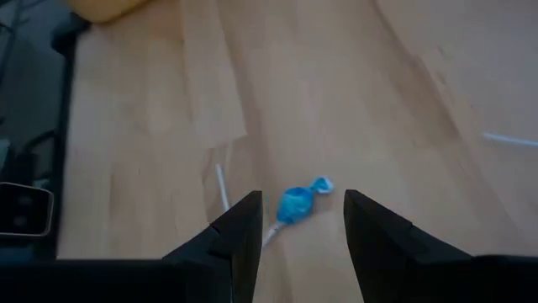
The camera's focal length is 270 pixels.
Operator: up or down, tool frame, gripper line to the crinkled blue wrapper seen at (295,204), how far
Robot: down 39 millimeters
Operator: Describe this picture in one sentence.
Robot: A black two-fingered gripper reaches toward a small blue wrapped item, which looks like a lollipop with a white stick, on a light wooden surface.
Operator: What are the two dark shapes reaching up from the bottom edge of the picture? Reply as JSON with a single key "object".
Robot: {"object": "gripper fingers"}
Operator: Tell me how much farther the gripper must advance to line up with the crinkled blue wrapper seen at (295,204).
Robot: 59 millimeters
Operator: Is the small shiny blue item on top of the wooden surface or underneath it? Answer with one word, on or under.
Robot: On
